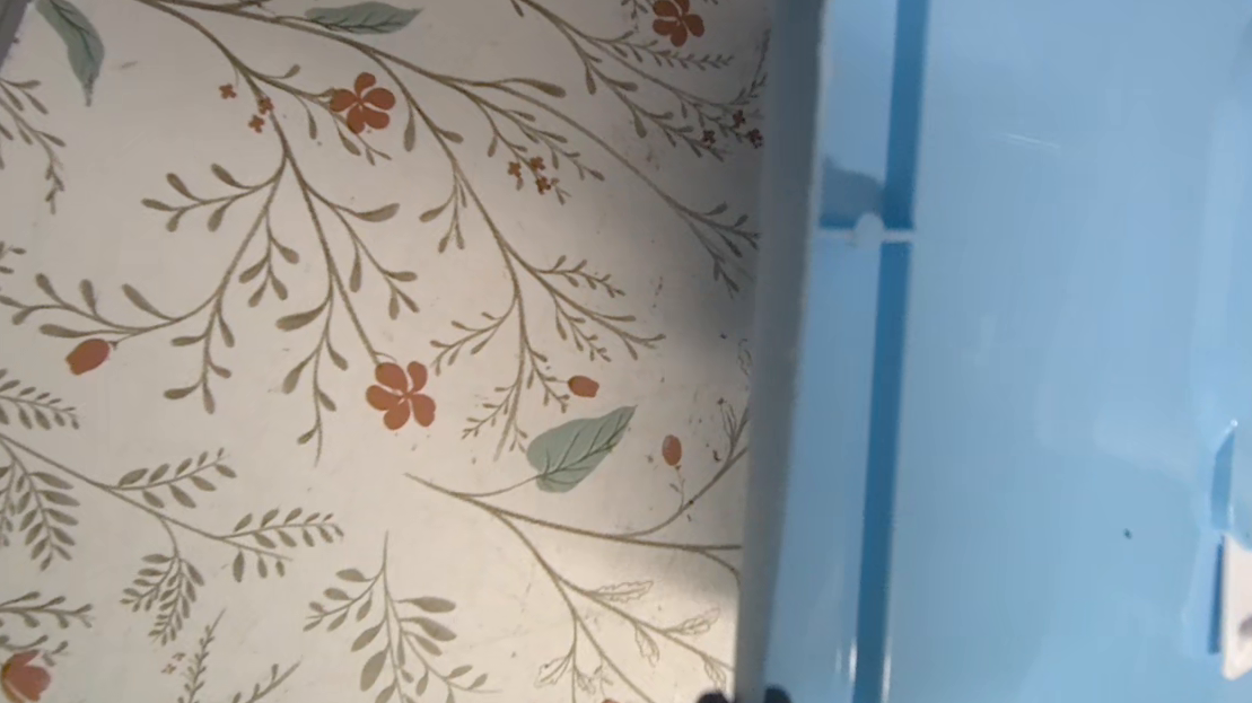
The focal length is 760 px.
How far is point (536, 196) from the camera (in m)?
0.218
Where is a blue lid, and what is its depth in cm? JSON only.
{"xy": [1161, 135], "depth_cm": 12.0}
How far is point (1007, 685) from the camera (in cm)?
11.7
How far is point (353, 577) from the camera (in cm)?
21.2
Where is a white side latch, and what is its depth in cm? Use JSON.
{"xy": [1244, 563], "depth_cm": 14.7}
